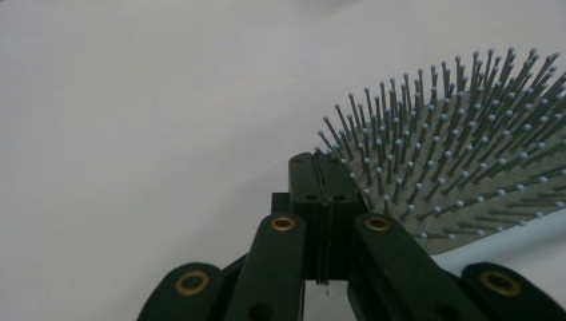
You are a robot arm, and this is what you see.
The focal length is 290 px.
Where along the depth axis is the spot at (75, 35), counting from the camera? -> 9.1 in
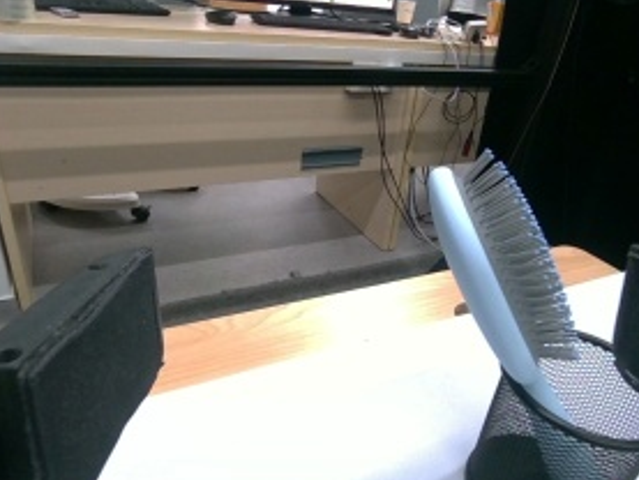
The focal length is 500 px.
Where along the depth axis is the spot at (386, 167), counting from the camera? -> 65.7 in
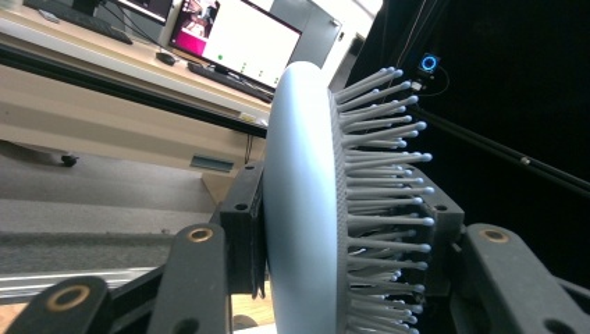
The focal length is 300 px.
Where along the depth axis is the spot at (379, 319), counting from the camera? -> 3.2 in
